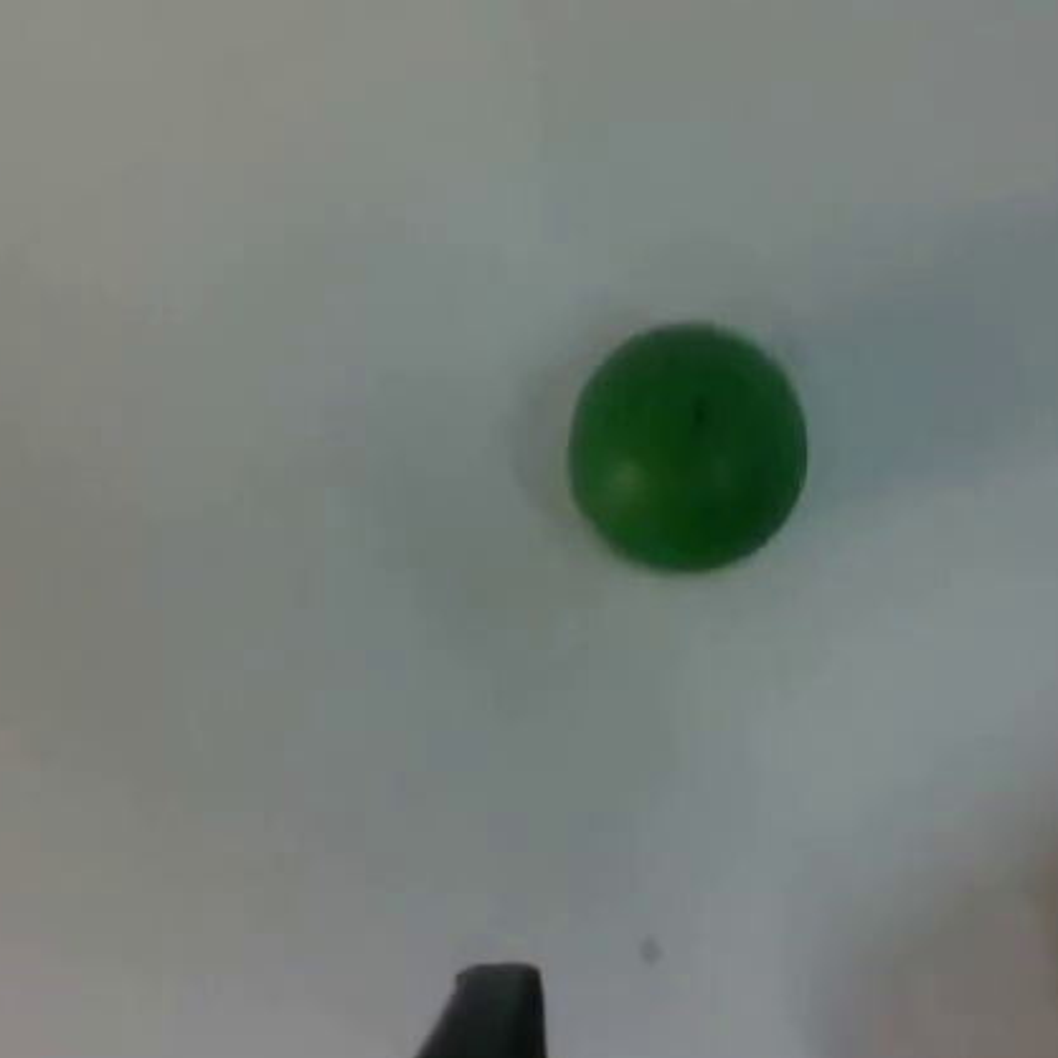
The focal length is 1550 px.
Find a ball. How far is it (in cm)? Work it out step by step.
Position in the image: (683, 445)
Endpoints: (688, 323), (688, 572)
Apparent span = 572 − 323 = 249 px
Actual span ≈ 4.4 cm
Depth = focal length × actual span / apparent span = 1550 × 4.4 / 249 = 27.4 cm
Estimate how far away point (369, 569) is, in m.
0.297
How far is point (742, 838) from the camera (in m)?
0.294
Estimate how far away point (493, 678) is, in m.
0.296
